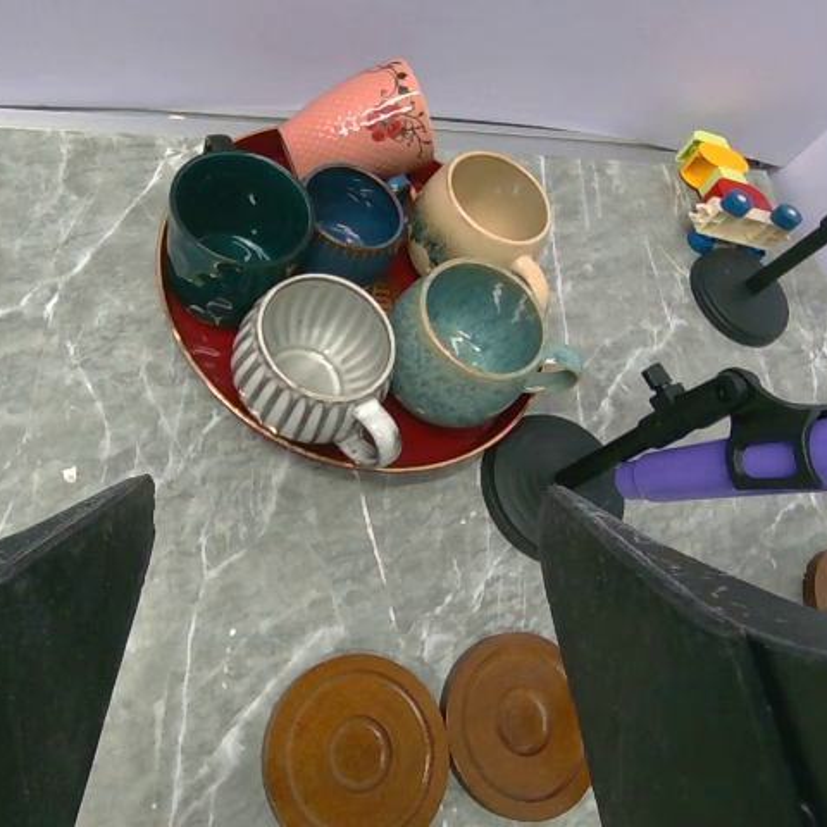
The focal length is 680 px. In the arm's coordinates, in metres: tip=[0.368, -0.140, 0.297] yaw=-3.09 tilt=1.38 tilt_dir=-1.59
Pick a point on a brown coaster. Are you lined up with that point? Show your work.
Brown coaster: at (357, 736)
Going straight down, the gripper lands at: (202, 666)
Gap right in the picture ≈ 0.091 m
Gap up in the picture ≈ -0.035 m
Picture right, in the arm's axes = (cos(yaw), sin(yaw)) = (cos(-3.09), sin(-3.09)) = (-0.999, -0.052)
Picture up, in the arm's axes = (-sin(yaw), cos(yaw)) = (0.052, -0.999)
Move = gap right × picture right + gap up × picture up = 0.091 × (-0.999, -0.052) + (-0.035) × (0.052, -0.999) = (-0.093, 0.030) m
New position = tip + move = (0.368, -0.140) + (-0.093, 0.030) = (0.275, -0.110) m
Distance to move = √((-0.093)² + 0.030²) = 0.098 m
Lined up (within 0.02 m)? 0.098 ≥ 0.02, so no
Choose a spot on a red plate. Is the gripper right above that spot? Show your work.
Red plate: at (433, 447)
Going straight down, the gripper lands at: (202, 666)
Gap right in the picture ≈ 0.139 m
Gap up in the picture ≈ 0.152 m
Picture right, in the arm's axes = (cos(yaw), sin(yaw)) = (cos(-3.09), sin(-3.09)) = (-0.999, -0.052)
Picture up, in the arm's axes = (-sin(yaw), cos(yaw)) = (0.052, -0.999)
Move = gap right × picture right + gap up × picture up = 0.139 × (-0.999, -0.052) + 0.152 × (0.052, -0.999) = (-0.131, -0.159) m
New position = tip + move = (0.368, -0.140) + (-0.131, -0.159) = (0.237, -0.299) m
Distance to move = √((-0.131)² + (-0.159)²) = 0.206 m
Lined up (within 0.02 m)? 0.206 ≥ 0.02, so no
